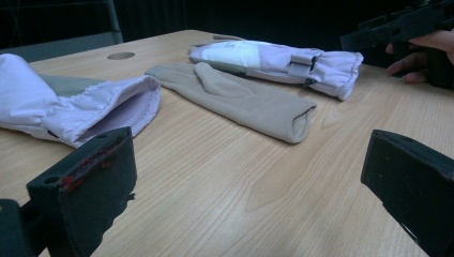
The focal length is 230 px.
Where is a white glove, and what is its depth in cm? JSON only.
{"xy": [319, 69], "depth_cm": 29.1}
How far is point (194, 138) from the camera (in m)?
0.221
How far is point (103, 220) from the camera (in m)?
0.068
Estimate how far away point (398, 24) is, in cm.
28.2
